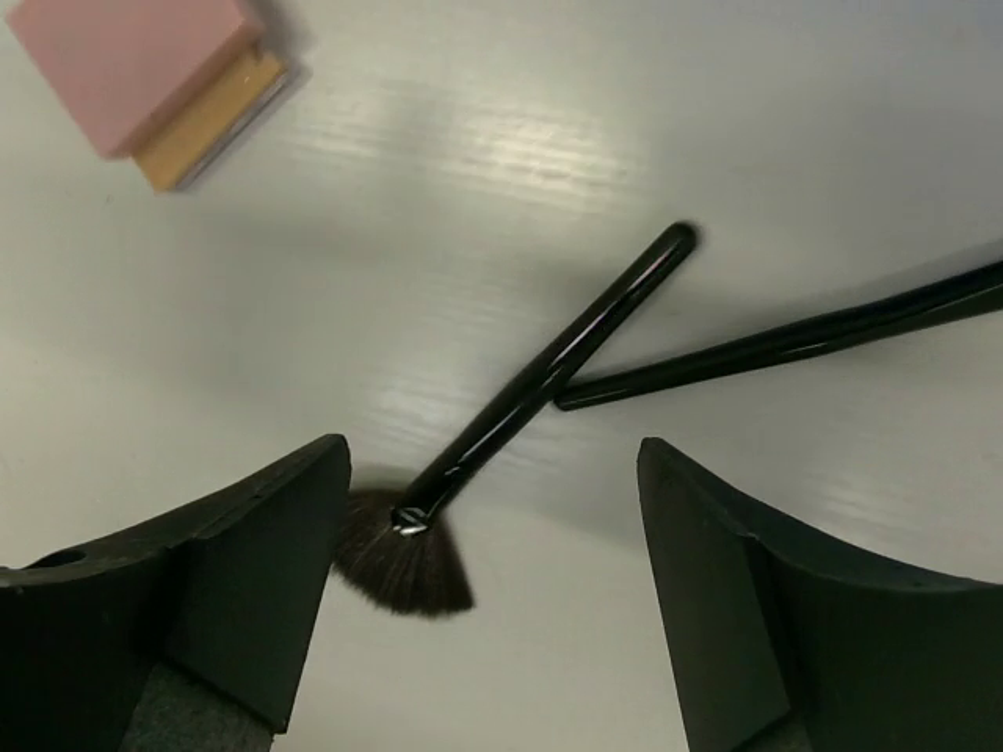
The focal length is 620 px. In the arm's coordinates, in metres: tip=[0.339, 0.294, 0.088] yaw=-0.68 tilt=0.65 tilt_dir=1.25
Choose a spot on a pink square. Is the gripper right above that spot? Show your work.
Pink square: at (123, 61)
Spot straight below the gripper: (546, 382)
Gap right in the picture ≈ -0.135 m
Gap up in the picture ≈ 0.102 m
Picture right, in the arm's axes = (cos(yaw), sin(yaw)) = (cos(-0.68), sin(-0.68)) = (0.778, -0.629)
Picture up, in the arm's axes = (-sin(yaw), cos(yaw)) = (0.629, 0.778)
Move = gap right × picture right + gap up × picture up = -0.135 × (0.778, -0.629) + 0.102 × (0.629, 0.778) = (-0.041, 0.164) m
Target = tip + move = (0.339, 0.294) + (-0.041, 0.164) = (0.298, 0.458) m
Length of the move = √((-0.041)² + 0.164²) = 0.169 m
Lined up (within 0.02 m)? 0.169 ≥ 0.02, so no
